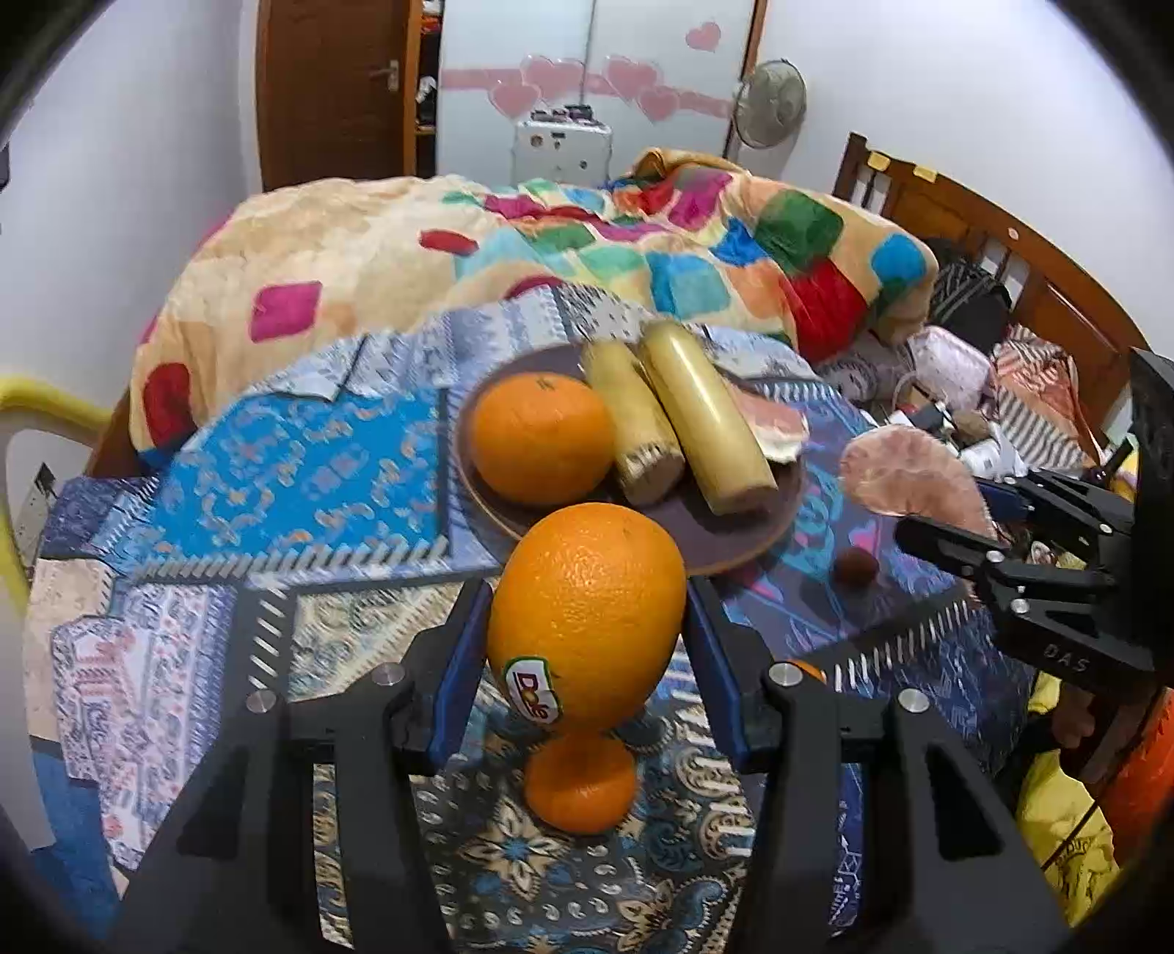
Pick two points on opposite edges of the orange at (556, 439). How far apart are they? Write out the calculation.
Physical size ~ 6.4 cm
Opposite edges: (470, 439), (614, 439)
Size in pixels = 614 - 470 = 144 px
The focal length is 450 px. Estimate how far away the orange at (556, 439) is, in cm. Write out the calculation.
Depth = focal length * physical size / size in pixels = 450 * 6.4 / 144 = 20.0 cm
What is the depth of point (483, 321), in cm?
41.5
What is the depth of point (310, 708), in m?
0.064
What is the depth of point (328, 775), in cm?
12.2
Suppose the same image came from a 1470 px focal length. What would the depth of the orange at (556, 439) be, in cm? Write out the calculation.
Depth = focal length * physical size / size in pixels = 1470 * 6.4 / 144 = 65.3 cm
